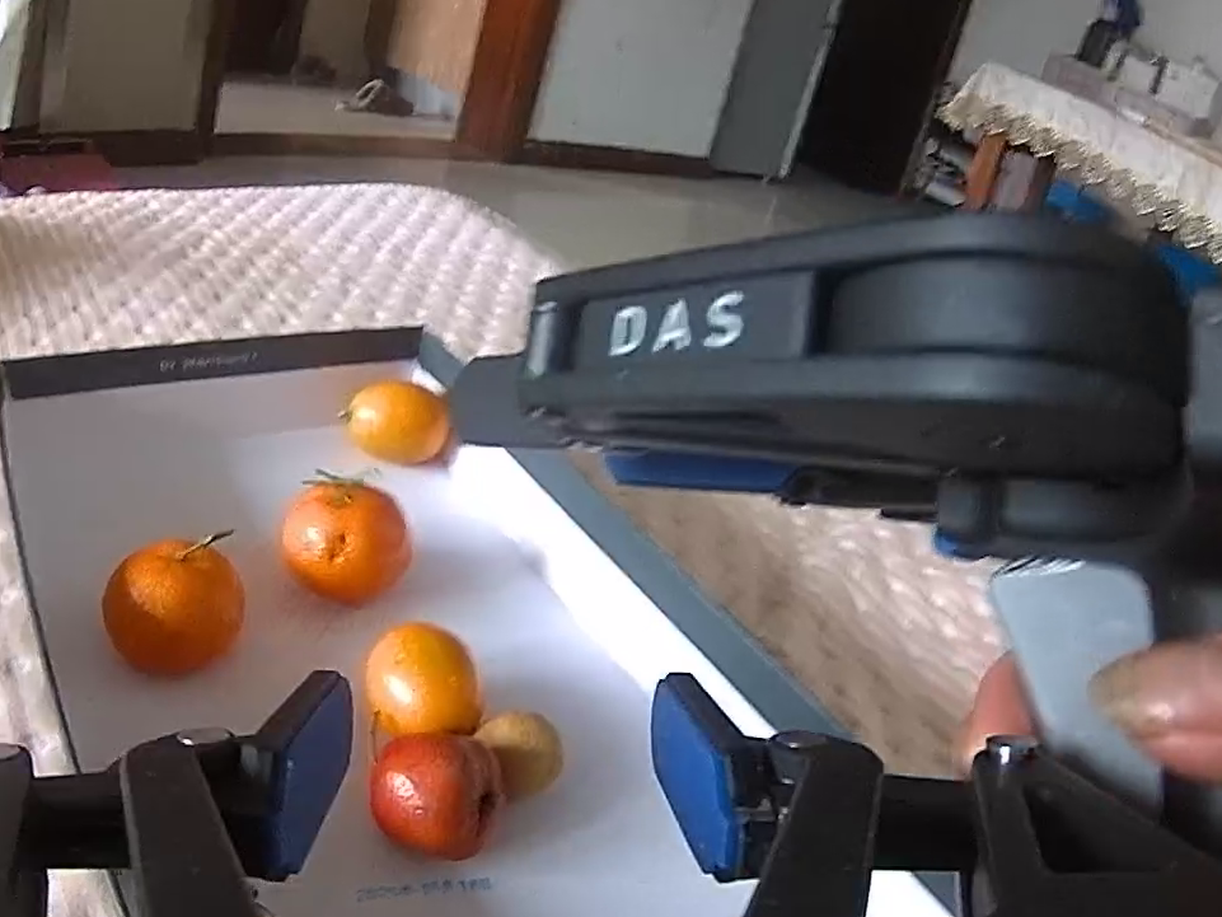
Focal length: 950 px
If the robot picked up the small red fruit near (439, 790), it would carry it to the big orange near (177, 595) by moving it to the left in the frame.
The way the big orange near (177, 595) must go, vertically in the frame, to land at the small red fruit near (439, 790) is down.
